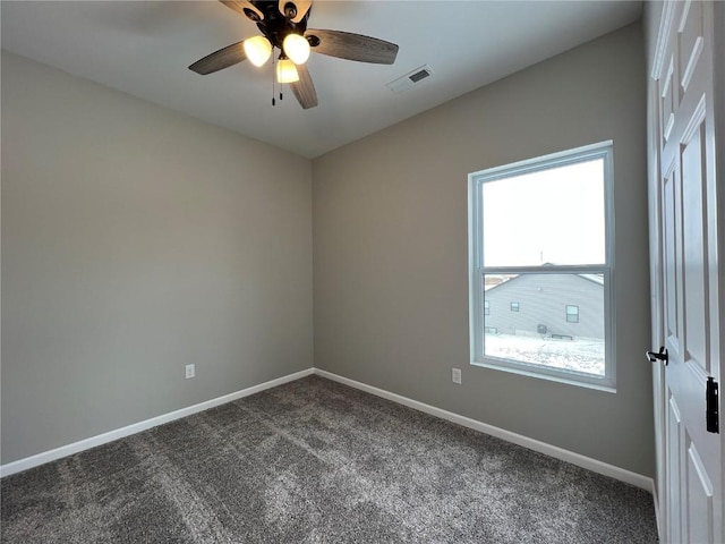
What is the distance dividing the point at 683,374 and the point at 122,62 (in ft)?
11.1

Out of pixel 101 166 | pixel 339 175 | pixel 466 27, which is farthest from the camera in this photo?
pixel 339 175

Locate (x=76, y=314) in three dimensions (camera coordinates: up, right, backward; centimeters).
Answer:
(-31, -211, -227)

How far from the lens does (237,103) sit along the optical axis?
2.68 metres

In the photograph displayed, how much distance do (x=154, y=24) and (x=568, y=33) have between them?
8.25 ft

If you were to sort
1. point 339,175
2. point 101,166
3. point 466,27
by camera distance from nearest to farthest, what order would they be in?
point 466,27 < point 101,166 < point 339,175

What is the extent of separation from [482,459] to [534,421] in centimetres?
48

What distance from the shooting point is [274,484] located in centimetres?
190

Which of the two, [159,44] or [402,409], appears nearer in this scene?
[159,44]

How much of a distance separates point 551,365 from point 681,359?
54.5 inches

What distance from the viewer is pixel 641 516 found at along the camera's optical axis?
161cm

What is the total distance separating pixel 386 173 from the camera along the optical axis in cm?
313

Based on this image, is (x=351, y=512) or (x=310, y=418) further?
(x=310, y=418)

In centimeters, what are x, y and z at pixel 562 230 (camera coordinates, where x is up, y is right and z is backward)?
(29, 142, -218)

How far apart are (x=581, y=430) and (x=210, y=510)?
2319 mm

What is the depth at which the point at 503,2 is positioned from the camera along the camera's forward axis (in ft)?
5.59

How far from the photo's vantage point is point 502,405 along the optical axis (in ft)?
7.80

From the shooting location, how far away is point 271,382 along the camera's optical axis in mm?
3480

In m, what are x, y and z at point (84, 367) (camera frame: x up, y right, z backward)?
(-0.72, -2.08, -2.30)

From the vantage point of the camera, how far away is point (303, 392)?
10.9 feet

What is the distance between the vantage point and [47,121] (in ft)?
7.09

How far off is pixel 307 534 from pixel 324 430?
0.99m

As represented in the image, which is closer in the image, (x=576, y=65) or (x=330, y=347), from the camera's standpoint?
(x=576, y=65)
